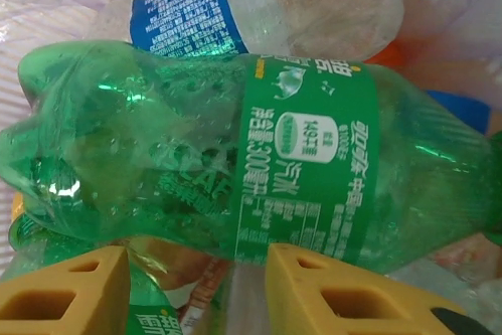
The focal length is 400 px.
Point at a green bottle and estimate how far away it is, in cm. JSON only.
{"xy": [228, 156], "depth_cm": 9.0}
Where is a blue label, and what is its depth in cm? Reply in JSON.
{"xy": [181, 16], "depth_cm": 13.8}
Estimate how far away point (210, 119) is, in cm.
9.4
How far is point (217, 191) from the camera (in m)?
0.091
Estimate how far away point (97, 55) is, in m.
0.105
